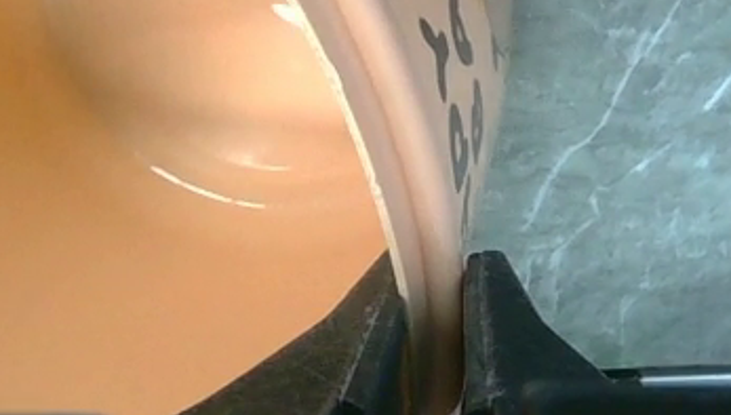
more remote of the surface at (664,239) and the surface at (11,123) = The surface at (664,239).
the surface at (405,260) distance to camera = 12.6 centimeters.
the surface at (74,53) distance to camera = 30.6 centimeters.
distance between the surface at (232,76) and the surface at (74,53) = 5.2 centimeters.
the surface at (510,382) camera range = 8.7 centimeters.
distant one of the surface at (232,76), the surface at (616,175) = The surface at (616,175).
